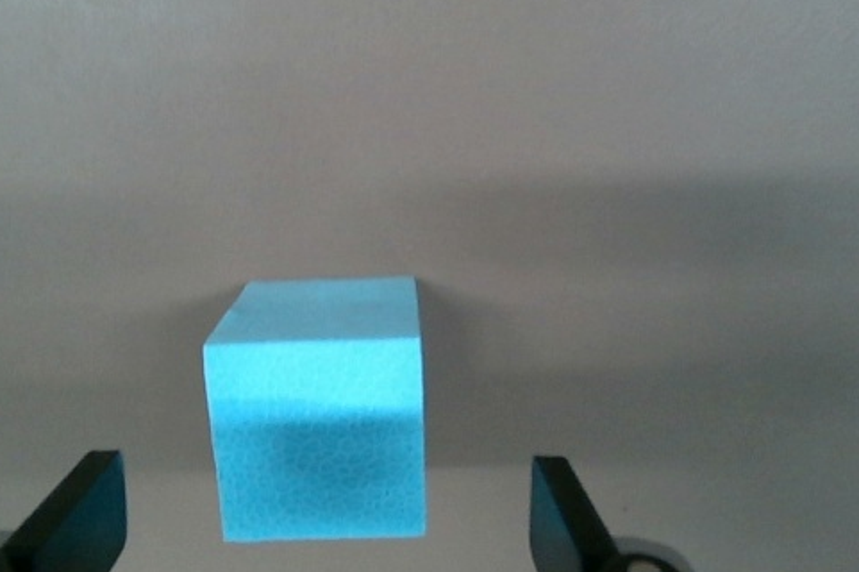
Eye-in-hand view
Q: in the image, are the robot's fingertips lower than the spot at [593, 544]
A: No.
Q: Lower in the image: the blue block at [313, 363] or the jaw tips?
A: In the image, the jaw tips appear lower than the blue block at [313, 363].
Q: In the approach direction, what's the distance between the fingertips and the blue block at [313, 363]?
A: Still 0.8 in.
